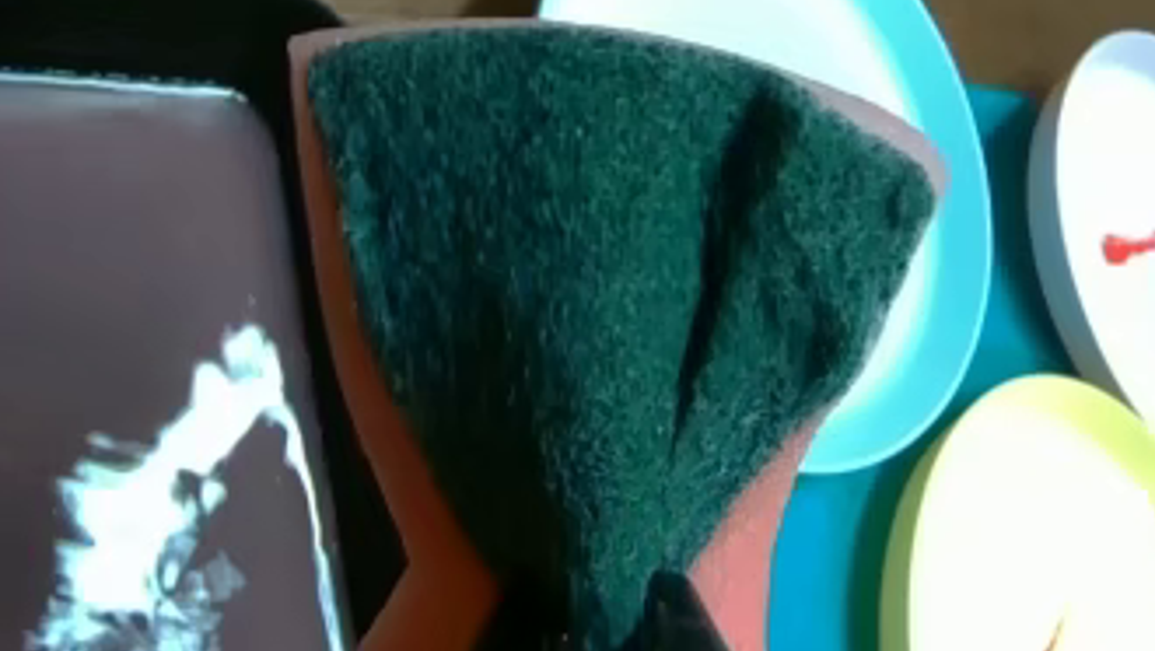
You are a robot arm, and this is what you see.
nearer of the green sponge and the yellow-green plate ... The green sponge.
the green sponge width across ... 4 cm.
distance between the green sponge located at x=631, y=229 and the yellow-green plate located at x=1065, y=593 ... 35 cm.
